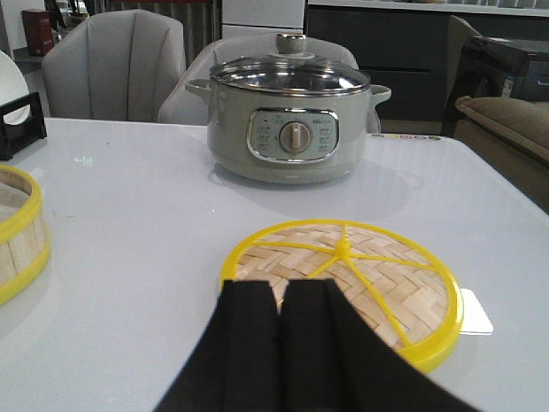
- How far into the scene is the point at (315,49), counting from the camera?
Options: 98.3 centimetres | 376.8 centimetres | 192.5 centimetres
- 98.3 centimetres
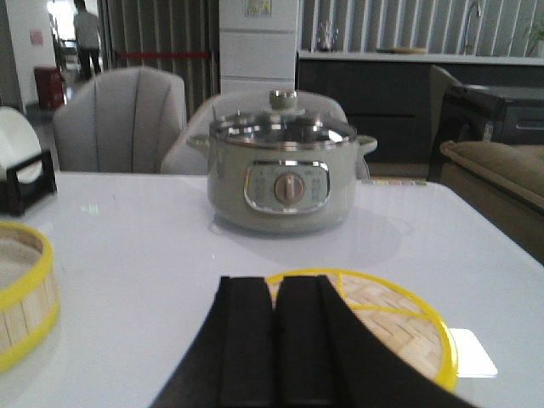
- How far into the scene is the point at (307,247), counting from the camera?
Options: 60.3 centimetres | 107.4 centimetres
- 60.3 centimetres
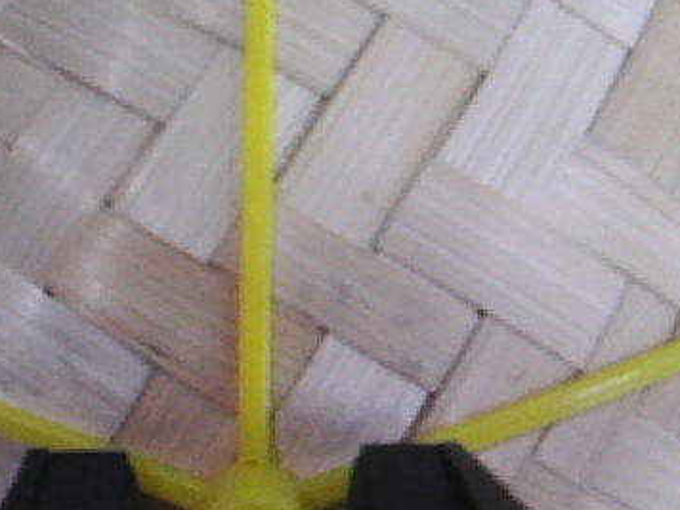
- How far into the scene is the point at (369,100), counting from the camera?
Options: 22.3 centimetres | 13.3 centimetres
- 13.3 centimetres
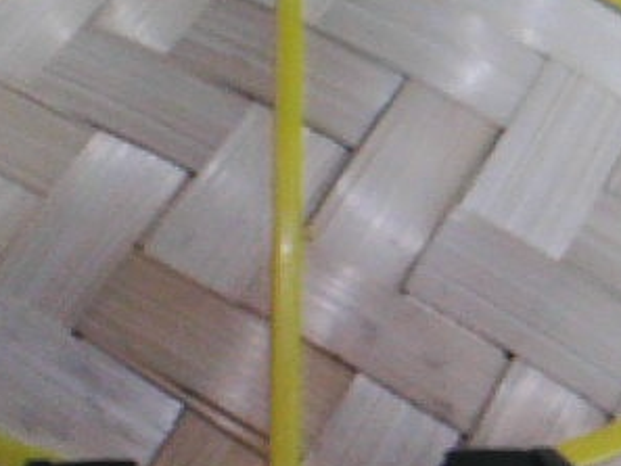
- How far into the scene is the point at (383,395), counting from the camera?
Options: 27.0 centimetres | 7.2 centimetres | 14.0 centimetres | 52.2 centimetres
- 14.0 centimetres
